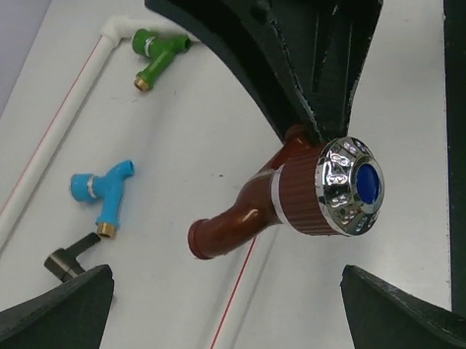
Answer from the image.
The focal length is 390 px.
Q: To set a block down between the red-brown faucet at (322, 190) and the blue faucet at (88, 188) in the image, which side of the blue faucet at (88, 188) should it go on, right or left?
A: right
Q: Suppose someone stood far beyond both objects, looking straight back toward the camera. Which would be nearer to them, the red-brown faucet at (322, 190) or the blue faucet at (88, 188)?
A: the blue faucet
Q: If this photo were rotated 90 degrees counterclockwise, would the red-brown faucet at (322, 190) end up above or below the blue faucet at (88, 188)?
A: above
